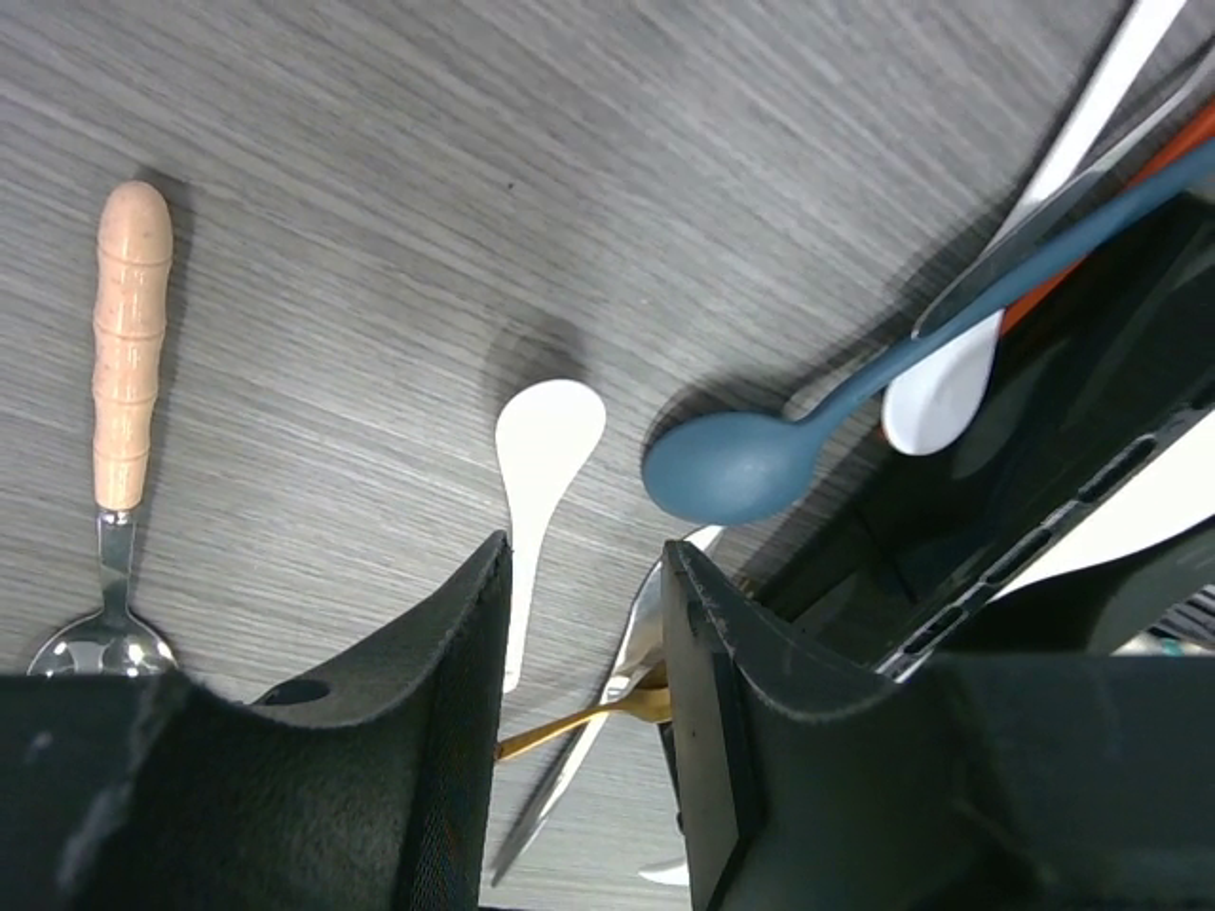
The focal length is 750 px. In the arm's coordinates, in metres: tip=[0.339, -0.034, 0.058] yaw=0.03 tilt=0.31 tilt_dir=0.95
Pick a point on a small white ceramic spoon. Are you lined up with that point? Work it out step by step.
Small white ceramic spoon: pixel (551, 427)
Going straight down, the gripper lands at: (564, 447)
Error right in the image: about -0.004 m
Error up in the image: about 0.007 m
Image right, in the arm's axes = (cos(yaw), sin(yaw)) = (cos(0.03), sin(0.03)) = (1.000, 0.030)
Image up, in the arm's axes = (-sin(yaw), cos(yaw)) = (-0.030, 1.000)
Move = error right * image right + error up * image up = -0.004 * (1.000, 0.030) + 0.007 * (-0.030, 1.000) = (-0.004, 0.007) m
Target = tip + move = (0.339, -0.034) + (-0.004, 0.007) = (0.335, -0.027) m
Distance to move = sqrt((-0.004)^2 + 0.007^2) = 0.008 m
Lined up (within 0.02 m)? 0.008 < 0.02, so yes
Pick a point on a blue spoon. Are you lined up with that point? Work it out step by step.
Blue spoon: pixel (731, 465)
Going straight down, the gripper lands at: (564, 447)
Error right in the image: about 0.042 m
Error up in the image: about -0.008 m
Image right, in the arm's axes = (cos(yaw), sin(yaw)) = (cos(0.03), sin(0.03)) = (1.000, 0.030)
Image up, in the arm's axes = (-sin(yaw), cos(yaw)) = (-0.030, 1.000)
Move = error right * image right + error up * image up = 0.042 * (1.000, 0.030) + (-0.008) * (-0.030, 1.000) = (0.042, -0.007) m
Target = tip + move = (0.339, -0.034) + (0.042, -0.007) = (0.381, -0.041) m
Distance to move = sqrt(0.042^2 + (-0.007)^2) = 0.043 m
Lined up (within 0.02 m)? 0.043 >= 0.02, so no
